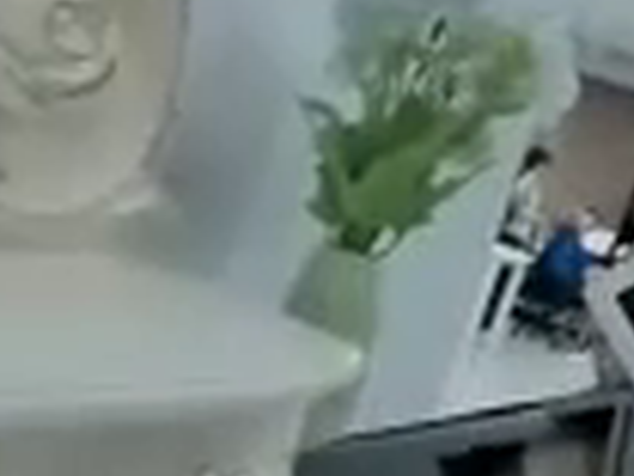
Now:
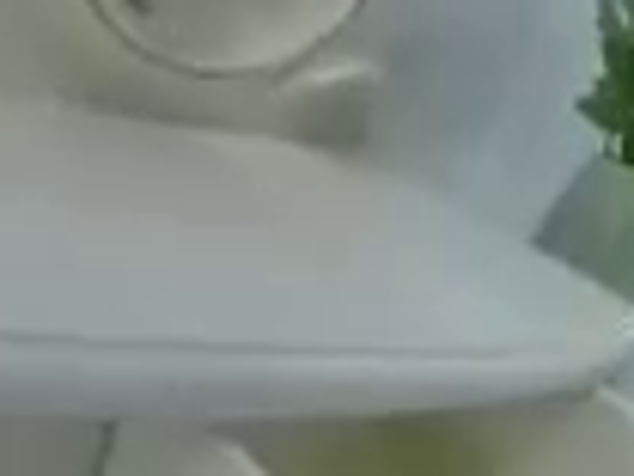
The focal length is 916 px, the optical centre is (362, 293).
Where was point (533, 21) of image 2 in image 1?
[270, 149]
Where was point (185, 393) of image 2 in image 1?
[88, 415]
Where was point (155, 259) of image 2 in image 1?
[51, 347]
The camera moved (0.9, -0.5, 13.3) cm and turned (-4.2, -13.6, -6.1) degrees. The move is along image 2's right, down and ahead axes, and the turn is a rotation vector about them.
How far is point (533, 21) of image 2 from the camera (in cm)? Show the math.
In image 1: (270, 149)
Lens distortion: too large to triangulate
Depth by eye: about 36.6 cm
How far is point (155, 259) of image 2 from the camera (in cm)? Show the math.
In image 1: (51, 347)
Lens distortion: too large to triangulate
Depth by eye: about 17.1 cm
